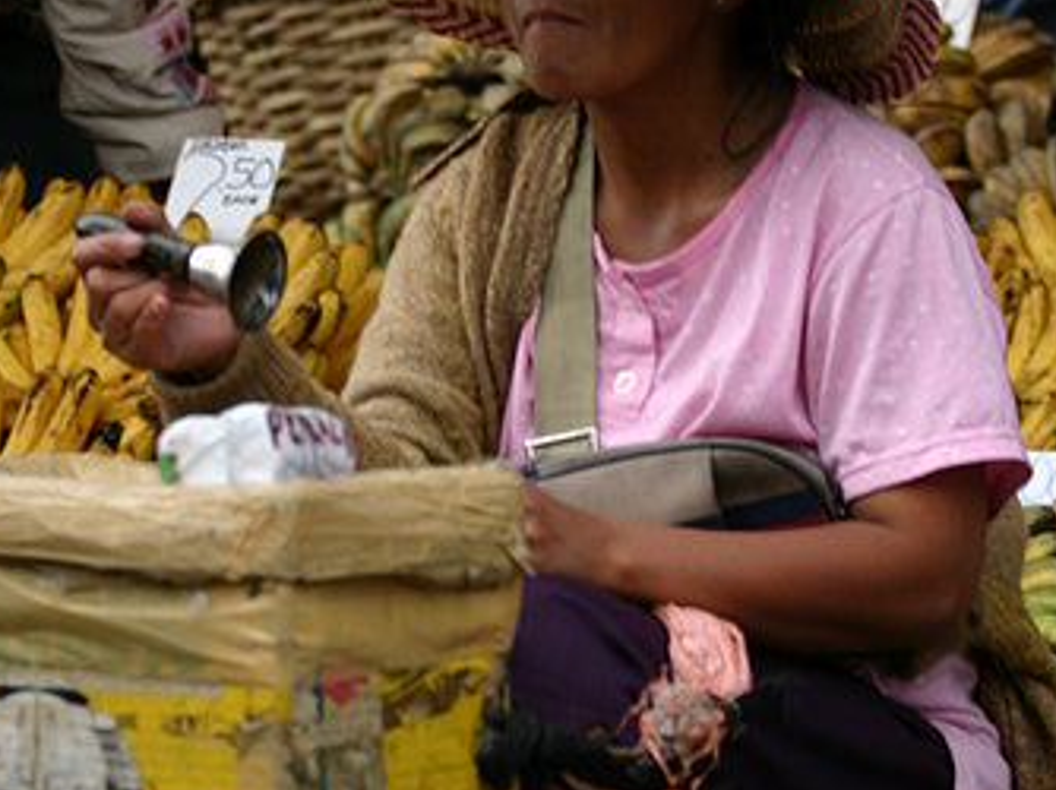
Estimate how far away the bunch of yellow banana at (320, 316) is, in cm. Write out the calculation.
Endpoints: (327, 224), (327, 392)
Actual size ≈ 23.4 cm
Size in the image = 392 - 224 = 168 px
Focal length ≈ 4060 px
Distance = focal length × actual size / size in the image = 4060 × 23.4 / 168 = 565.5 cm
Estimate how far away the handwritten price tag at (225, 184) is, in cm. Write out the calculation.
Endpoints: (168, 192), (275, 192)
Actual size ≈ 13.5 cm
Size in the image = 275 - 168 = 107 px
Distance = focal length × actual size / size in the image = 4060 × 13.5 / 107 = 512.2 cm
